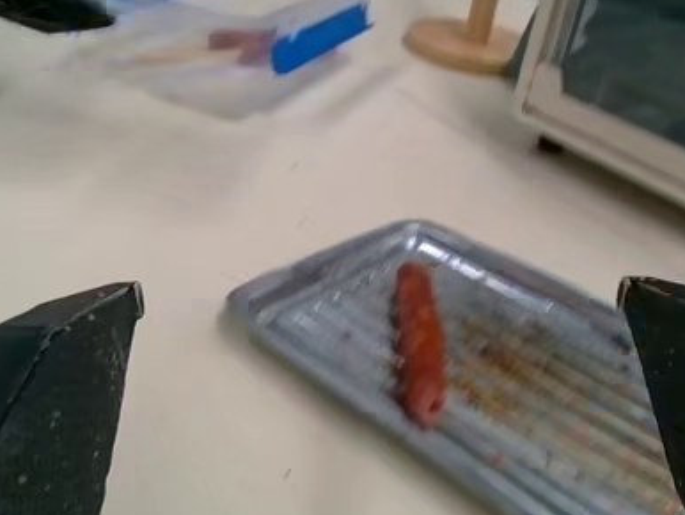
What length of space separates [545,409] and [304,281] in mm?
112

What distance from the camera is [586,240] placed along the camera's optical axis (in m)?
0.387

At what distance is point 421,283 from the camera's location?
0.972ft

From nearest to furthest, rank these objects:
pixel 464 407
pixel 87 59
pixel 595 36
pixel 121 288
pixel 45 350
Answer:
1. pixel 45 350
2. pixel 121 288
3. pixel 464 407
4. pixel 595 36
5. pixel 87 59

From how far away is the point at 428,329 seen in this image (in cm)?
26.9

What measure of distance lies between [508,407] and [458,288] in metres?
0.075

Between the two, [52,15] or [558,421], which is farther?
[52,15]

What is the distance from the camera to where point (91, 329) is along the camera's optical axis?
84 millimetres

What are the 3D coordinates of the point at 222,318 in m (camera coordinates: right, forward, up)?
(-0.049, 0.290, -0.025)

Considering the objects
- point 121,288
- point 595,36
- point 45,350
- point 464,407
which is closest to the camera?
point 45,350

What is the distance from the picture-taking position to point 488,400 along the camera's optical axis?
0.859 ft

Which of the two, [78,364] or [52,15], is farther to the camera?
[52,15]

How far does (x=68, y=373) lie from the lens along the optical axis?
77 millimetres

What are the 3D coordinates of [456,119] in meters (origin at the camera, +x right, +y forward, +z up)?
(0.083, 0.509, 0.100)

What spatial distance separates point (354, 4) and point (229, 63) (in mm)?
104

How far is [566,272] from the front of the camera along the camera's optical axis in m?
0.355

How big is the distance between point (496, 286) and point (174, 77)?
286 millimetres

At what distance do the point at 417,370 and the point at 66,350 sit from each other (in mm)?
189

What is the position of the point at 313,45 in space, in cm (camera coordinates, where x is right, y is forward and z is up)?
(-2.0, 47.5, 14.3)

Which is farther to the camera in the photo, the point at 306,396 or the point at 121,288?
the point at 306,396

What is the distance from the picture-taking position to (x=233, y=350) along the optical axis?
0.274 m

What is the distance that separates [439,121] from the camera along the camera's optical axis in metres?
0.502
